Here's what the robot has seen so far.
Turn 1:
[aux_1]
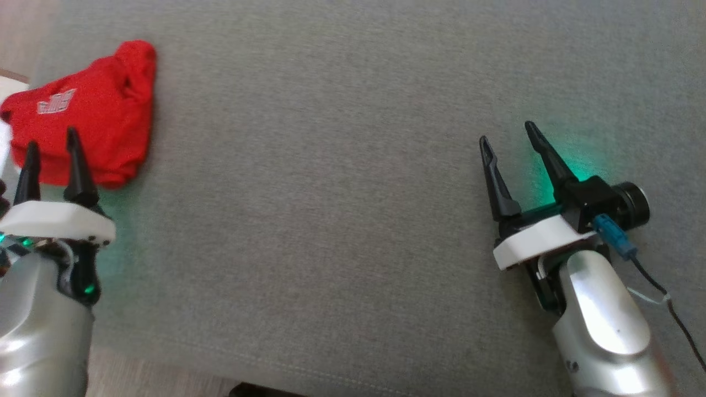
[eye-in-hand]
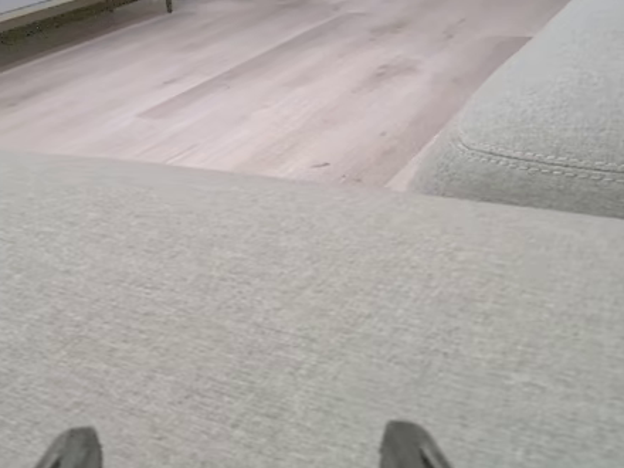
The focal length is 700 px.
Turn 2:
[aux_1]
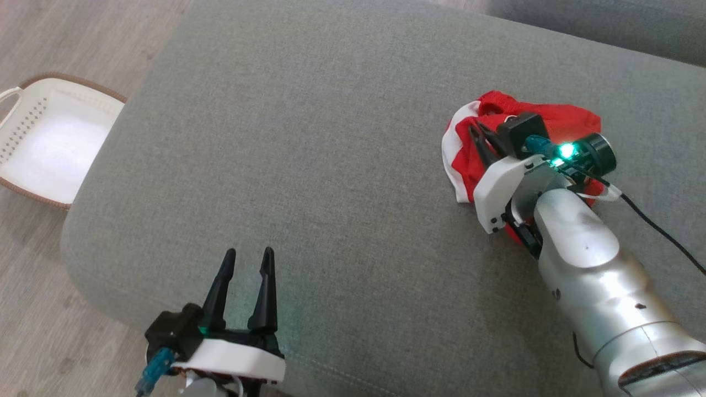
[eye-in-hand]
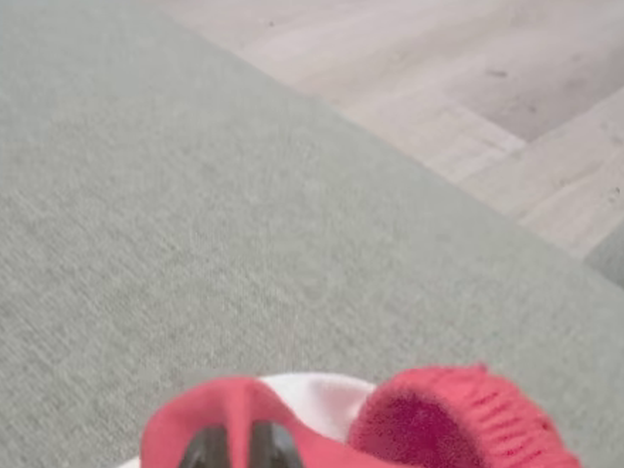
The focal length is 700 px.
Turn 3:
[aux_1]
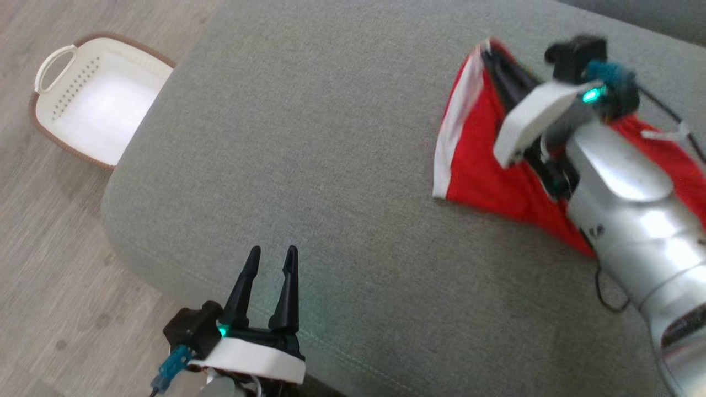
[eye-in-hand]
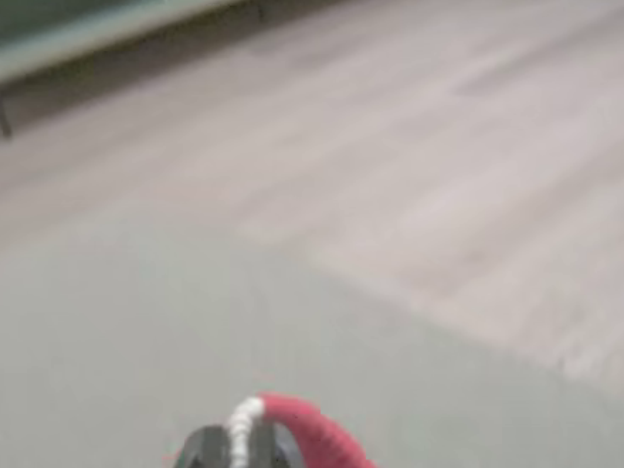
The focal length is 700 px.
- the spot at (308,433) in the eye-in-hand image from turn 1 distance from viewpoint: 14 cm
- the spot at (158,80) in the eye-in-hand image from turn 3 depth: 202 cm
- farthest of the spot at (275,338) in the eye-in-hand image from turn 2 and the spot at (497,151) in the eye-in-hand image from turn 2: the spot at (497,151) in the eye-in-hand image from turn 2
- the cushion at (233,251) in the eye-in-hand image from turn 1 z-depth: 23 cm
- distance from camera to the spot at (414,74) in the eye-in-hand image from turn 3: 179 cm
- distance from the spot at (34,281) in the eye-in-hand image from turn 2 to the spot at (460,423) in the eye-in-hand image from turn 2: 13 cm
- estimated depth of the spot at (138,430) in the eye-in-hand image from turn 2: 16 cm
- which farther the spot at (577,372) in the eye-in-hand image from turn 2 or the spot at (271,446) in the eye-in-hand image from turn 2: the spot at (577,372) in the eye-in-hand image from turn 2
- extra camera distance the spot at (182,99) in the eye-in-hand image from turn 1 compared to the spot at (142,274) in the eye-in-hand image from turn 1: 164 cm
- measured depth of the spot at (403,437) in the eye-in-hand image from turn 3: 25 cm
